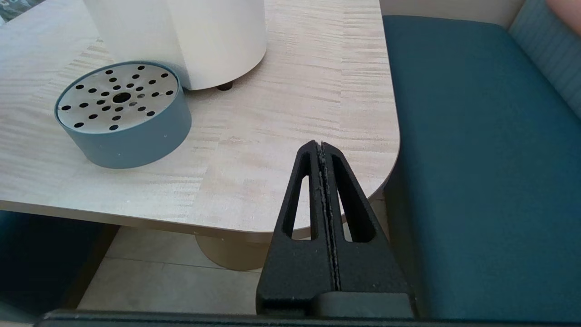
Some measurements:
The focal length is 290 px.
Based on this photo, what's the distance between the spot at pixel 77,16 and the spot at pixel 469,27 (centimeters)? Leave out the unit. 127.3
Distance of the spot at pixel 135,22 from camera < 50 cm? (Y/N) Y.
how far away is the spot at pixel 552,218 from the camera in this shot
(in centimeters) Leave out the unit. 60.5
